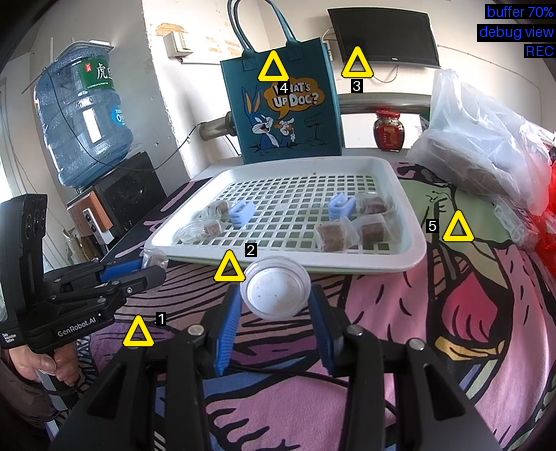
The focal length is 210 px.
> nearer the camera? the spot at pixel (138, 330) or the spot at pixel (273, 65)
The spot at pixel (138, 330).
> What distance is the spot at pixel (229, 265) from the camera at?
Approximately 7.4 inches.
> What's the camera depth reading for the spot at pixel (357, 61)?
Approximately 38.9 inches.
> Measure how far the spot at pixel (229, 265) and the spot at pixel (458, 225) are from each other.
Approximately 10.7 inches.
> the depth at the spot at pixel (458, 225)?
Approximately 7.6 inches.
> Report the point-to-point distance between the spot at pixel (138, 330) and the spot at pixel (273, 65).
Approximately 21.7 inches.
